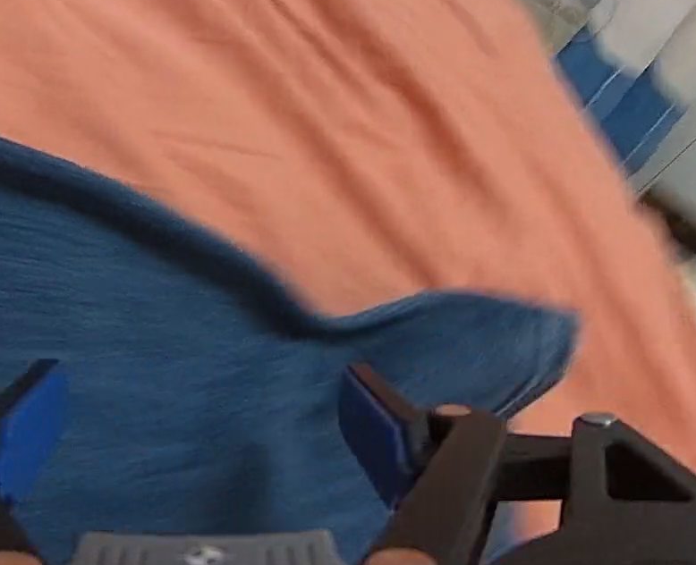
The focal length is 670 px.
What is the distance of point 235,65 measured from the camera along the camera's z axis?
0.319 metres

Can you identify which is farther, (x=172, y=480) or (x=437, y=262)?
(x=437, y=262)

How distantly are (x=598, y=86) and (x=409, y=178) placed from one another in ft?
4.129

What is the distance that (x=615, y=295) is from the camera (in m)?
0.430

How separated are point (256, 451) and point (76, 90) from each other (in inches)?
6.11

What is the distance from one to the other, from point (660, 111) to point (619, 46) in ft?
0.915

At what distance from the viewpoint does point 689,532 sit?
0.065 metres

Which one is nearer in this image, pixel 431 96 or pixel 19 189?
pixel 19 189

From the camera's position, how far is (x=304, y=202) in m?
0.293

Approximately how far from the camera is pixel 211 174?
264mm

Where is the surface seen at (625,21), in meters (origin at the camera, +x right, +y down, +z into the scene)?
(0.648, -0.554, 1.323)

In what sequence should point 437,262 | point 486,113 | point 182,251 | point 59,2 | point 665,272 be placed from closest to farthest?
1. point 182,251
2. point 59,2
3. point 437,262
4. point 486,113
5. point 665,272

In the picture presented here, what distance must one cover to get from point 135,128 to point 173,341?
0.310ft

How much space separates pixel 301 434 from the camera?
0.220m

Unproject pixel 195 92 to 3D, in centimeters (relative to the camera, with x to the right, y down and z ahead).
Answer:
(-6.8, -8.6, 28.7)

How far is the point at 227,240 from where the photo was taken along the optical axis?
9.22 inches

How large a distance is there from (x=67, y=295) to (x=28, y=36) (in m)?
0.124

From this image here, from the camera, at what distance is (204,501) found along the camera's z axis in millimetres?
188

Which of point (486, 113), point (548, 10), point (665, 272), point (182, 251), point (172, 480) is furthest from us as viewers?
point (548, 10)

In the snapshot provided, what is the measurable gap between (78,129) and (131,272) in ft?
0.211

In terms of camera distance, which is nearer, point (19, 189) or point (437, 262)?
point (19, 189)

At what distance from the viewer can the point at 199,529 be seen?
0.182m

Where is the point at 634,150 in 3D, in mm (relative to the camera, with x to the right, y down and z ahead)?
(772, -324, 1627)
